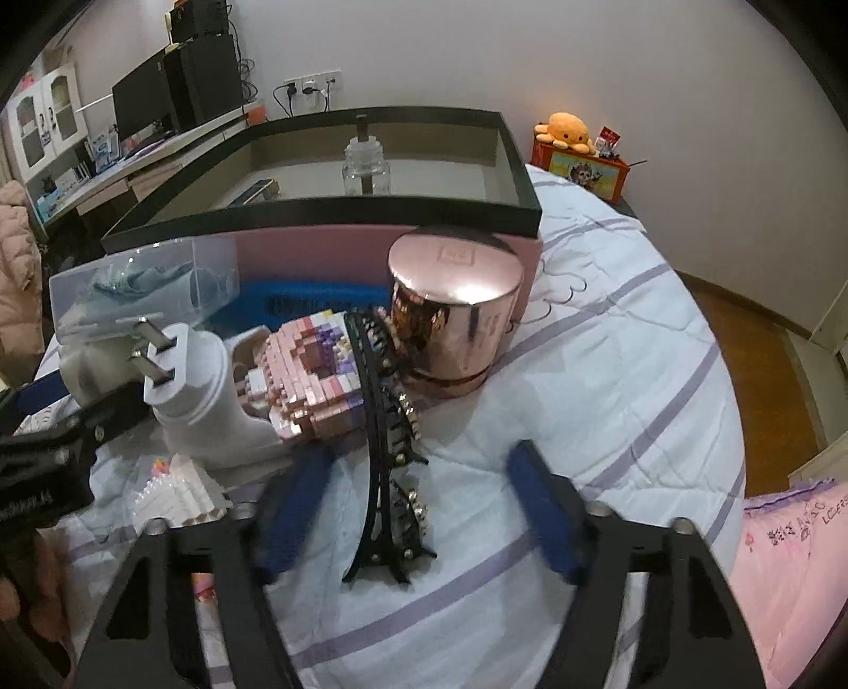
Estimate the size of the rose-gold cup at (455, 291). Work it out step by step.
Actual size ≈ 6.5 cm
Edge pixels: (455, 228), (455, 396)
Size in the image = 396 − 228 = 168 px
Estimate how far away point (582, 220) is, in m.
0.213
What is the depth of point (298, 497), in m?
0.086
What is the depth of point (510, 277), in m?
0.101
